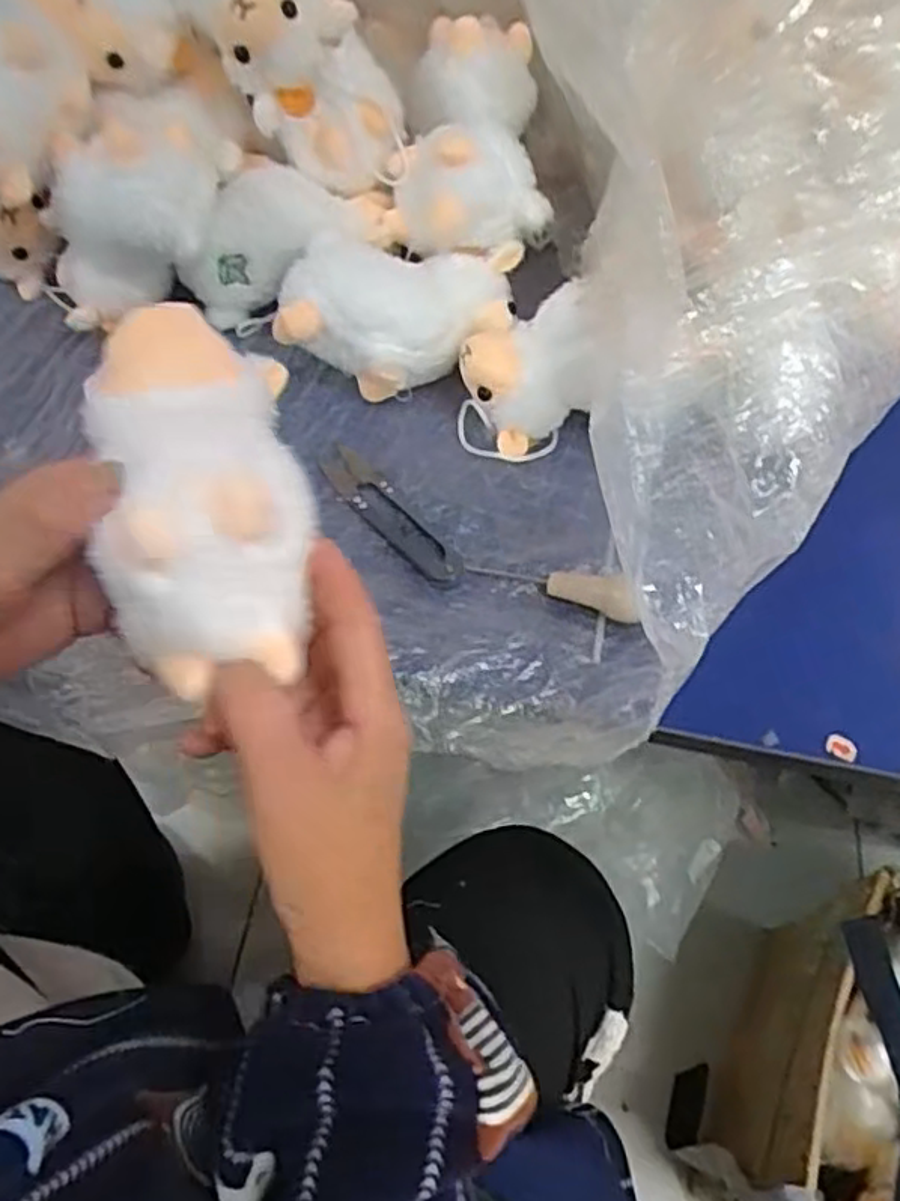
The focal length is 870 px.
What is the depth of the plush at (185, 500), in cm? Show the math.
Edges: (183, 302), (203, 702)
Actual size ≈ 12.9 cm
Apparent size = √((203 − 183)² + (702 − 302)²) = 400 px
Depth = focal length × actual size / apparent size = 870 × 12.9 / 400 = 28.1 cm
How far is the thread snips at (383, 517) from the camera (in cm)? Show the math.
Edges: (329, 454), (456, 585)
Actual size ≈ 9.0 cm
Apparent size = √((456 − 329)² + (585 − 454)²) = 182 px
Depth = focal length × actual size / apparent size = 870 × 9.0 / 182 = 43.0 cm
